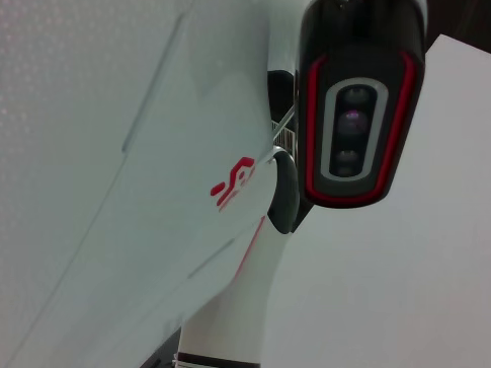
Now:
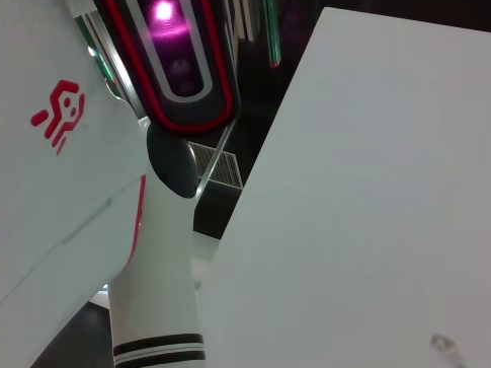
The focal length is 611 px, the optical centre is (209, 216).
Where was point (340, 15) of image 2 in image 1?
[452, 47]
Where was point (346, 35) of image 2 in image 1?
[453, 70]
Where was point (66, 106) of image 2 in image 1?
[239, 178]
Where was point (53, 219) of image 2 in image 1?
[191, 262]
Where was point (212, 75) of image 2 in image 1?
[373, 165]
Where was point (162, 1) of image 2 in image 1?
[358, 108]
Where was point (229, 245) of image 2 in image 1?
[290, 254]
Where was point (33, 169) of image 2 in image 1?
[195, 227]
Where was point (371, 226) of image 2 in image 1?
[435, 268]
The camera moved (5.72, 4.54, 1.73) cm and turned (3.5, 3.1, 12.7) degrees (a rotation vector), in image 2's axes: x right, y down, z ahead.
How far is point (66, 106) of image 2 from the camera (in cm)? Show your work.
Same point in image 1: (239, 178)
Lens distortion: small
Corrected for the turn = (239, 178) rotated by (-3.5, -3.1, -12.7) degrees = (201, 213)
Parallax in x = 201 - 66 = 135 px
Pixels from centre = 201 - 209 = -8 px
Depth = (focal length * move right - pixels from centre * move ahead) / parallax = (611 * 5.72 - (-8) * 1.73) / 135 = (3494.92 - (-13.84)) / 135 = 3508.76 / 135 = 26.0 cm
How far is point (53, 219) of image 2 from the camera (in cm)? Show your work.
Same point in image 1: (191, 262)
Lens distortion: small
Corrected for the turn = (191, 262) rotated by (-3.5, -3.1, -12.7) degrees = (173, 306)
Parallax in x = 173 - 53 = 120 px
Pixels from centre = 173 - 209 = -36 px
Depth = (focal length * move right - pixels from centre * move ahead) / parallax = (611 * 5.72 - (-36) * 1.73) / 120 = (3494.92 - (-62.28)) / 120 = 3557.2 / 120 = 29.6 cm
